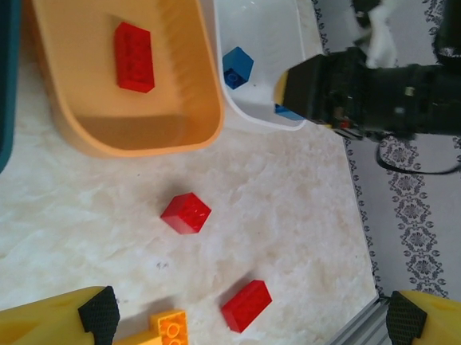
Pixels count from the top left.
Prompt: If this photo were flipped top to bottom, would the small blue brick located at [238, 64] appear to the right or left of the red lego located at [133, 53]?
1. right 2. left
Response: 1

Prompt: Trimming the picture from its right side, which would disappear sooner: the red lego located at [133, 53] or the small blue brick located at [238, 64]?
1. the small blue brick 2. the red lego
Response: 1

